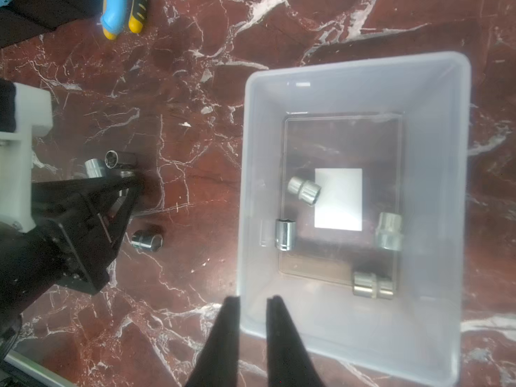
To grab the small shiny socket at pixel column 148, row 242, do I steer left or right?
Left.
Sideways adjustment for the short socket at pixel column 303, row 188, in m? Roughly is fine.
0.04 m to the right.
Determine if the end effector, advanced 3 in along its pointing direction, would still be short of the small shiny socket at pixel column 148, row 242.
Yes.
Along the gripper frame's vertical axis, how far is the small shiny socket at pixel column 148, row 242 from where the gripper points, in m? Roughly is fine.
0.08 m down.
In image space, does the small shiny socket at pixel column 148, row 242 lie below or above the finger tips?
Above.
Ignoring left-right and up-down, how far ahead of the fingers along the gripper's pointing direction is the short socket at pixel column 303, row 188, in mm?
94 mm.
